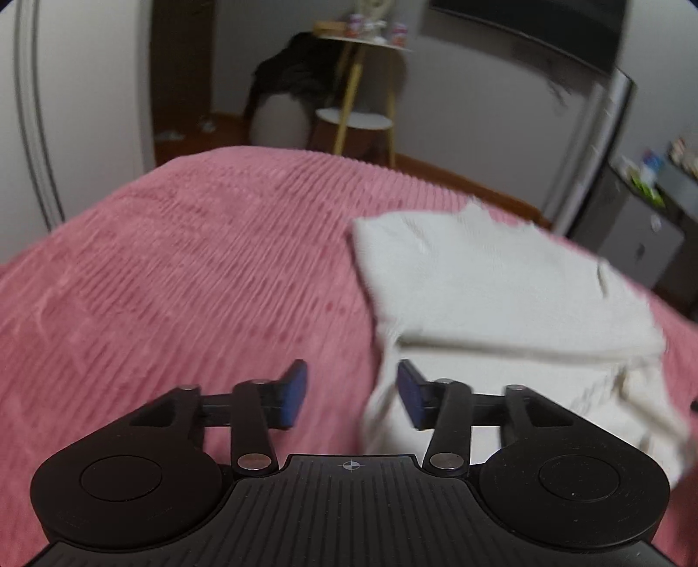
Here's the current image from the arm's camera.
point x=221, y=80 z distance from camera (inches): 72.0
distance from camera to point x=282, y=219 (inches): 14.0
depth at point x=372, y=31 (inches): 43.7
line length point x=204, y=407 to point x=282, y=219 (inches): 11.6
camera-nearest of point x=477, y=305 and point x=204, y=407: point x=204, y=407
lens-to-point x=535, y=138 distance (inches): 53.8
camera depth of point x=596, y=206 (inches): 47.9
